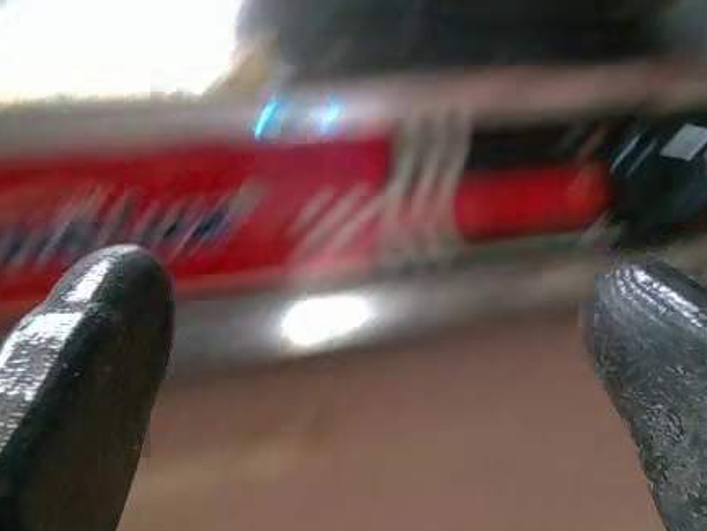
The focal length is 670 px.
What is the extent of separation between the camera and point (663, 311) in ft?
0.274

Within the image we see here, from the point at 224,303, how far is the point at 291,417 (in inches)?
2.24

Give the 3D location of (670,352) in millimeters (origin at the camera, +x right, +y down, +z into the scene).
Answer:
(38, 11, 81)

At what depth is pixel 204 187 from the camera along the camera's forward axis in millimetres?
197

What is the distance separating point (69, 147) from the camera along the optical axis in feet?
0.602

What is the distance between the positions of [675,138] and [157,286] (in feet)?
0.723

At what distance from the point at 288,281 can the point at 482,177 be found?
0.250ft

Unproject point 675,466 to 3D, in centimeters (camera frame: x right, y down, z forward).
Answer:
(3.9, 2.4, 8.0)

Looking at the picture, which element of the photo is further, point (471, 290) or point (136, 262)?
point (471, 290)

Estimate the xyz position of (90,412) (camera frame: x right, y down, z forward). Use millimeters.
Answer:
(-28, 16, 70)

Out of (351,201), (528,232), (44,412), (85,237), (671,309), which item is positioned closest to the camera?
(44,412)

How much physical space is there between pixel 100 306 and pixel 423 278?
15.9cm

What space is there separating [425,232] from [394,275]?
1.8 cm

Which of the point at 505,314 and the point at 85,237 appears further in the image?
the point at 505,314

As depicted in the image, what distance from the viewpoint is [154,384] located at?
3.77 inches

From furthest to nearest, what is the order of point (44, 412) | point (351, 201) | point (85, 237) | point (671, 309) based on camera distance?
point (351, 201), point (85, 237), point (671, 309), point (44, 412)

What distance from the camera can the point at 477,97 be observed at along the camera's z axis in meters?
0.222

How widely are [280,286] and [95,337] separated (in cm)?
13.7

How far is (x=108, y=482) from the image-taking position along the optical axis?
3.02 inches

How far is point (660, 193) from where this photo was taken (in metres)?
0.248

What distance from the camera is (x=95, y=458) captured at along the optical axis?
0.235 feet

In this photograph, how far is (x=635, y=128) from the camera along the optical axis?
243mm
